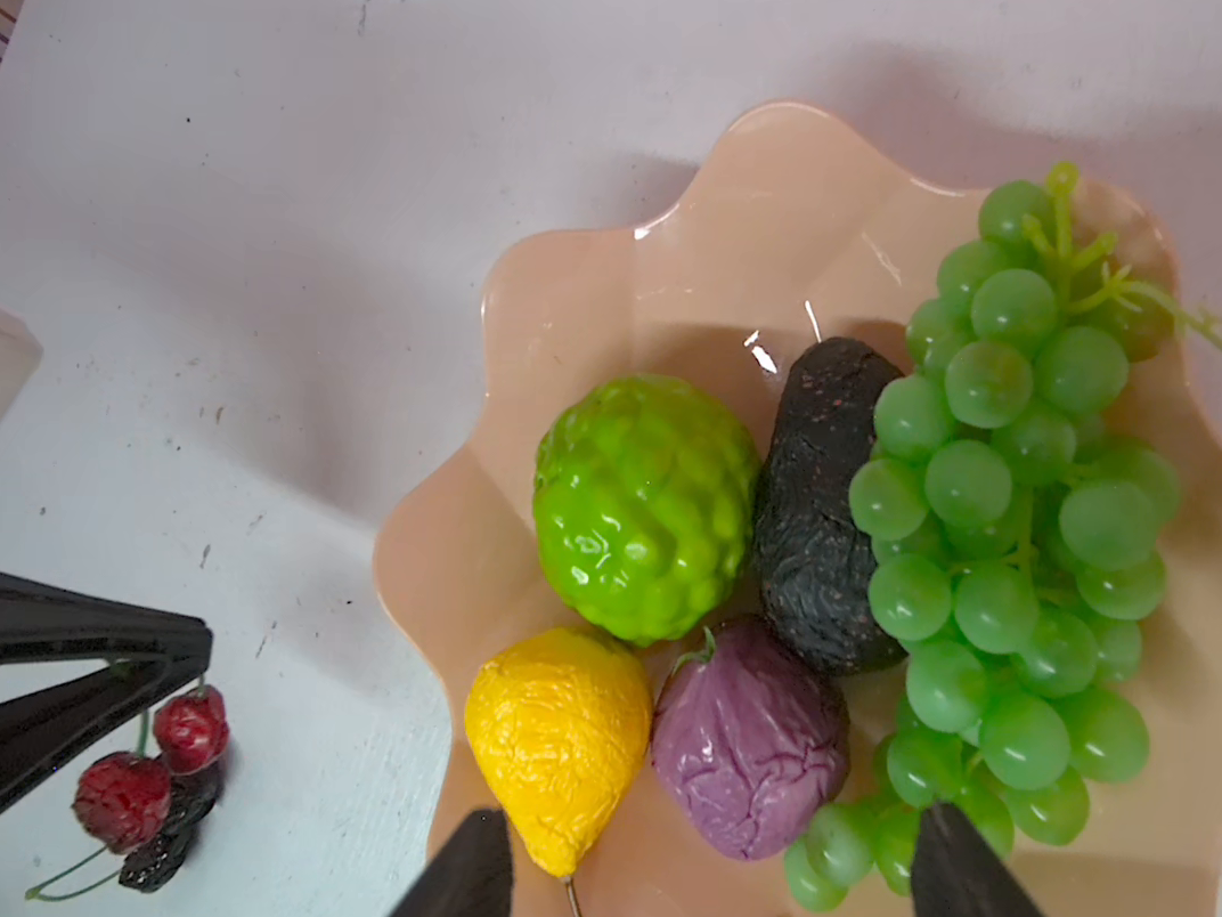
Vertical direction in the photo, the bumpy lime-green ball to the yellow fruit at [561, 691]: down.
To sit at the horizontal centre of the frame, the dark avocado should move left.
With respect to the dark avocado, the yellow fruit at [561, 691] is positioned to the left in the frame.
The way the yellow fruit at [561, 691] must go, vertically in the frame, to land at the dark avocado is up.
